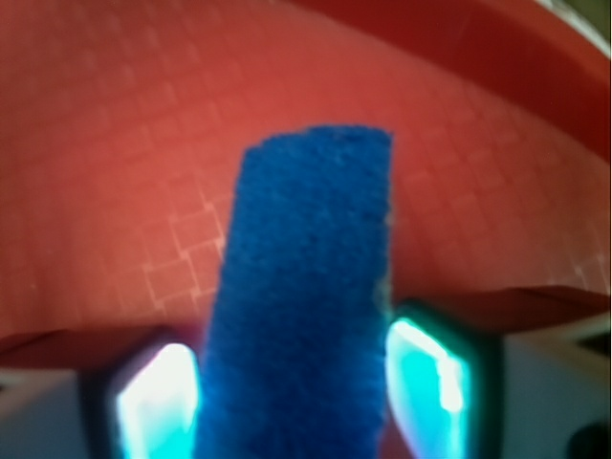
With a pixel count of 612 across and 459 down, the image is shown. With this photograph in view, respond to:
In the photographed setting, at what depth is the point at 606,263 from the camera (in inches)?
2.74

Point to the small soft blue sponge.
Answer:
(301, 296)
